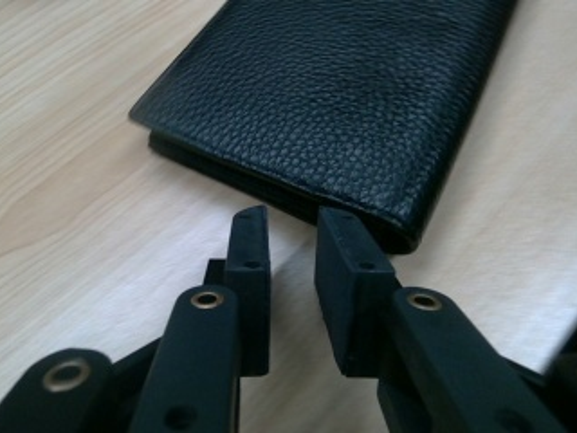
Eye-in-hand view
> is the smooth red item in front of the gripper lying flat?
it's lying flat, but it's actually black with a pebbled, leather-like texture rather than smooth and red.
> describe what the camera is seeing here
a black, leather-looking folded item, like a wallet or a small cover, lies on a light wood-grain surface. the two dark fingers of a gripper reach in from the bottom of the view, with their tips close to the item's near edge.
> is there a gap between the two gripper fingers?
yes, the fingers are apart and the surface shows between them.
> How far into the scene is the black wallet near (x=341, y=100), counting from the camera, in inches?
5.1 in.
